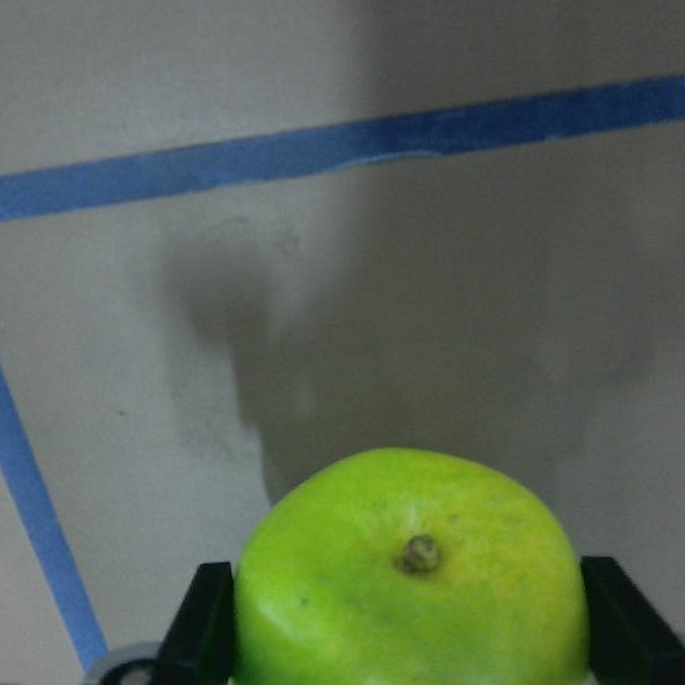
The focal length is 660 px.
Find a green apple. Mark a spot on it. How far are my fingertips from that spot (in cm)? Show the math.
Where the fingertips would meet: at (403, 582), depth ~ 16.0 cm
Green apple: at (407, 567), depth ~ 13.4 cm
Forward = object depth - fingertip depth = 13.4 - 16.0 = -2.6 cm
Right of the fingertips ~ -0.1 cm
Down from the fingertips ~ -1.3 cm
Total distance = sqrt(forward**2 + right**2 + down**2) = sqrt((-2.6)**2 + (-0.1)**2 + (-1.3)**2) = 2.9 cm
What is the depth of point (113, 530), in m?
0.19
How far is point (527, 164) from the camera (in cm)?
15.2
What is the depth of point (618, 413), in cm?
18.0
